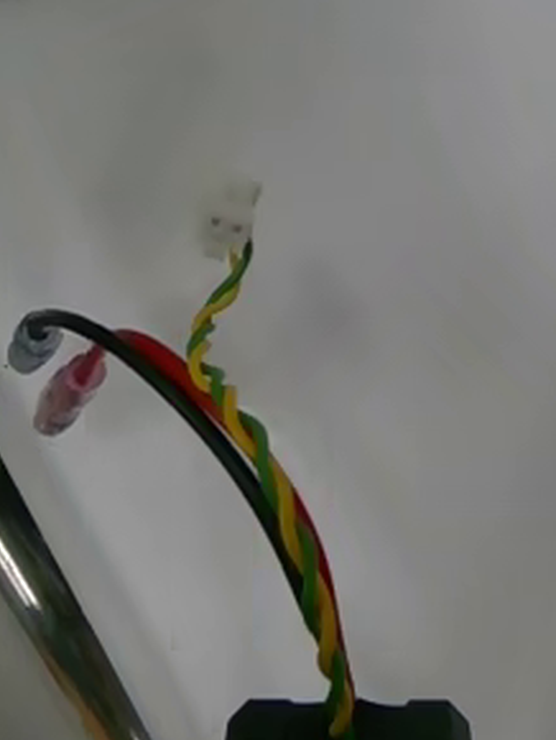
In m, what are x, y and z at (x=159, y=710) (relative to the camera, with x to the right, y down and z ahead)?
(-0.020, 0.059, 0.188)

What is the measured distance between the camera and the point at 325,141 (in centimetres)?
14.0

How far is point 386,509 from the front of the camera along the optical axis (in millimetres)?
160

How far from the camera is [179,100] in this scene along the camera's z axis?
14.3cm

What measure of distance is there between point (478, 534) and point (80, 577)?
0.229 ft

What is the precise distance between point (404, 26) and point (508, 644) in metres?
0.097

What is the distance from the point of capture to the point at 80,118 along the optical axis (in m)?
0.148

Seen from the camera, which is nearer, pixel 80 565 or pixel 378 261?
pixel 378 261

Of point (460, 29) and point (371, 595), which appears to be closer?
point (460, 29)

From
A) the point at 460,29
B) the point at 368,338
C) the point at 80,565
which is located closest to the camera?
the point at 460,29

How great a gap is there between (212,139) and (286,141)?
0.036 feet

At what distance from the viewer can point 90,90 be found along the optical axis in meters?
0.146

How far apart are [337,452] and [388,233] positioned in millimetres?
36

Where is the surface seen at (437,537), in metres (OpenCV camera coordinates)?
(0.025, 0.026, 0.159)

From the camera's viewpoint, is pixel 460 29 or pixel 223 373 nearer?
pixel 460 29

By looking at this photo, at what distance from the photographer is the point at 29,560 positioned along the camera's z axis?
0.589 ft

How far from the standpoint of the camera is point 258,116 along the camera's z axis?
0.141 meters

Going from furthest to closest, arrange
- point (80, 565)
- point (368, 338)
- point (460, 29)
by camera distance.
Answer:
point (80, 565) → point (368, 338) → point (460, 29)

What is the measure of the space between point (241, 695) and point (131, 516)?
0.037m

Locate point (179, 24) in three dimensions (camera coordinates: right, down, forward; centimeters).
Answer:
(-1.4, -4.9, 13.9)

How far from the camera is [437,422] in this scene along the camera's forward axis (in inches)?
5.98

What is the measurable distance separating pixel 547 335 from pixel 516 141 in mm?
28

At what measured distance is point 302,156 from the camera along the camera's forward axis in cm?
14.2
